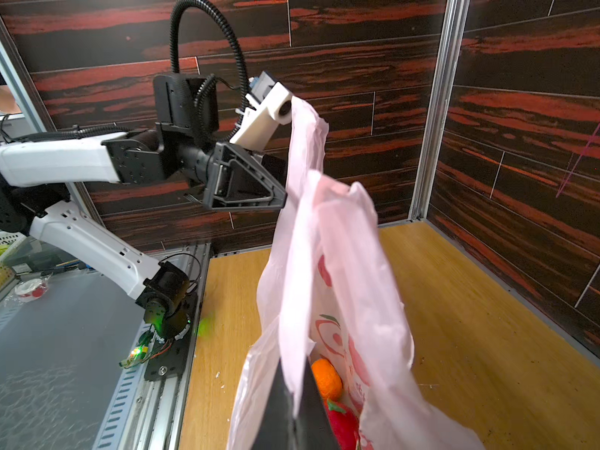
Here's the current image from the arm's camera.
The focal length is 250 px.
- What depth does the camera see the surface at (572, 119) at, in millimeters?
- The surface at (572, 119) sits about 447 millimeters away.
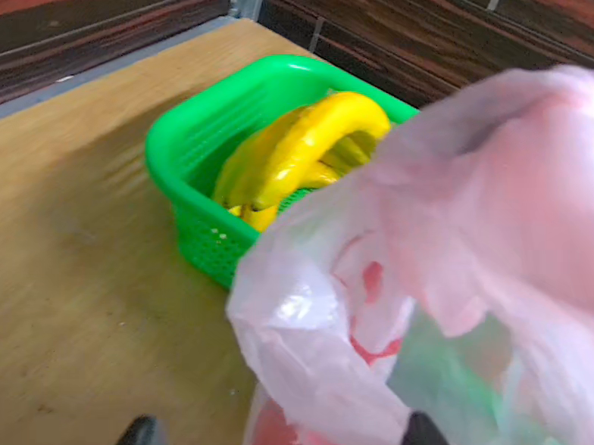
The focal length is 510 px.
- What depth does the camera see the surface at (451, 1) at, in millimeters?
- The surface at (451, 1) sits about 670 millimeters away.
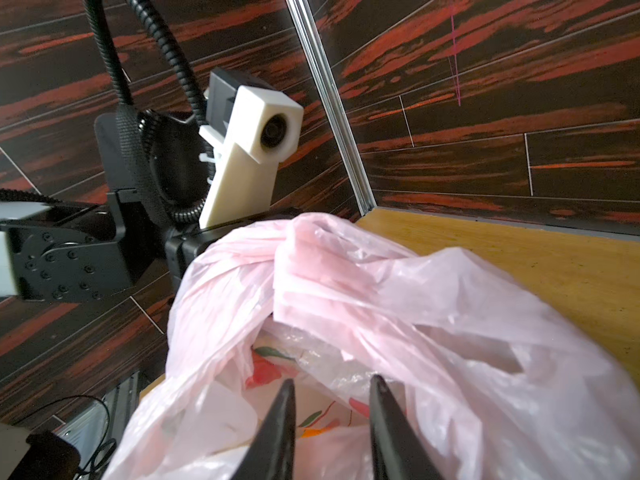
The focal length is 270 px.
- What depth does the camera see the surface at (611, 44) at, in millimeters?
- The surface at (611, 44) sits about 295 millimeters away.
